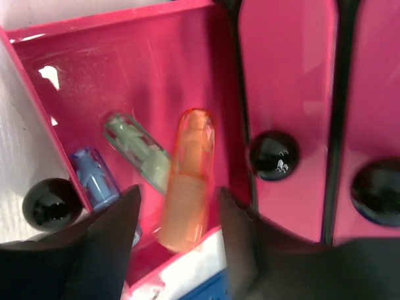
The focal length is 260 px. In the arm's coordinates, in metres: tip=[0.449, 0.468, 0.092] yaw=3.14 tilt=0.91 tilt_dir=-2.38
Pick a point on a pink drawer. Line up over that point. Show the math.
Pink drawer: pixel (111, 73)
Going straight down, the gripper lands at: (178, 190)
Offset right in the picture ≈ -0.011 m
Offset up in the picture ≈ 0.065 m
Picture right, in the arm's axes = (cos(yaw), sin(yaw)) = (cos(3.14), sin(3.14)) = (-1.000, 0.002)
Picture up, in the arm's axes = (-sin(yaw), cos(yaw)) = (-0.002, -1.000)
Move = offset right * picture right + offset up * picture up = -0.011 * (-1.000, 0.002) + 0.065 * (-0.002, -1.000) = (0.011, -0.065) m
Target = tip + move = (0.449, 0.468) + (0.011, -0.065) = (0.460, 0.403) m
Length of the move = sqrt(0.011^2 + (-0.065)^2) = 0.066 m
Already lined up (within 0.02 m)? 0.066 >= 0.02, so no
